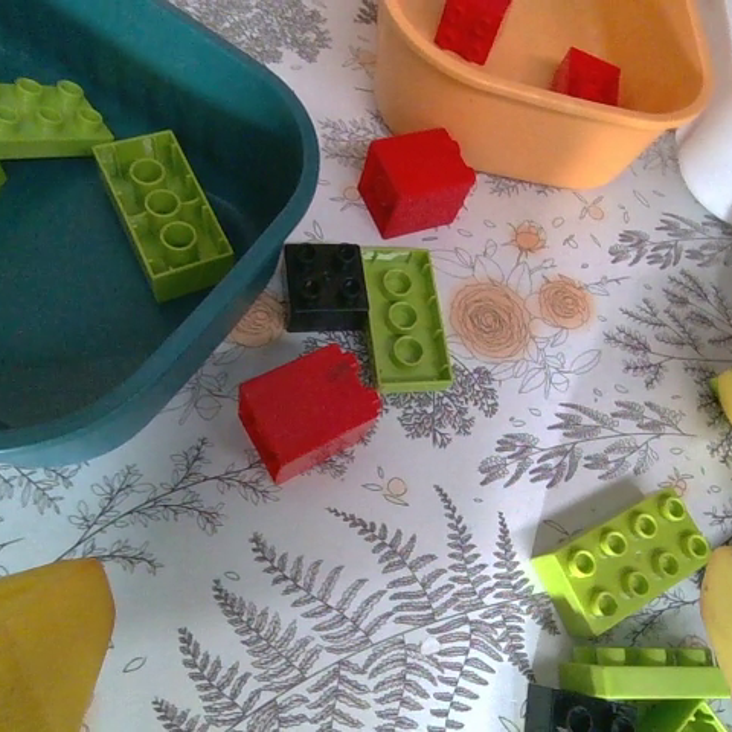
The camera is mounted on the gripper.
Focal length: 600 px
<question>Which side of the image is free of the teal tub near <41, 351>, right or left? Format: JSON</question>
<answer>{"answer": "right"}</answer>
<question>Before grasping, the arm should get the lime brick near <624, 563> into the image centre. Should the camera yaw left or right? Format: JSON</question>
<answer>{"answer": "right"}</answer>
